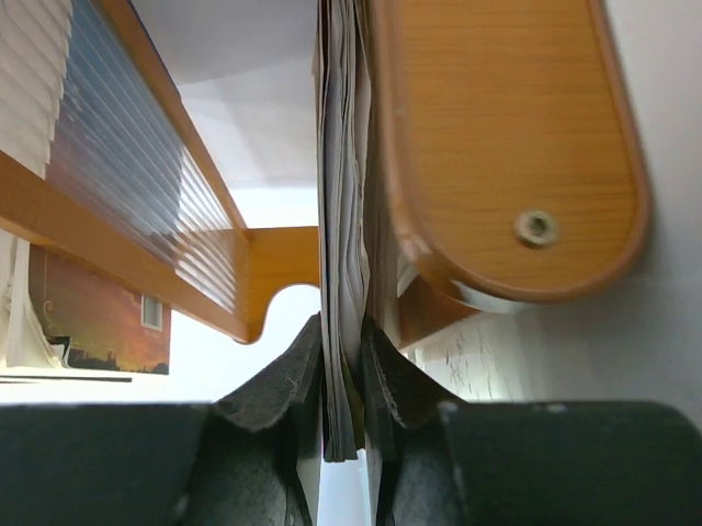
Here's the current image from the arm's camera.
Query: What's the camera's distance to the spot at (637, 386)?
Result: ~75 mm.
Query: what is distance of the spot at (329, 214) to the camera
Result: ~118 mm.
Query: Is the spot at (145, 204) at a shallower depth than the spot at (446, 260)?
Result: No.
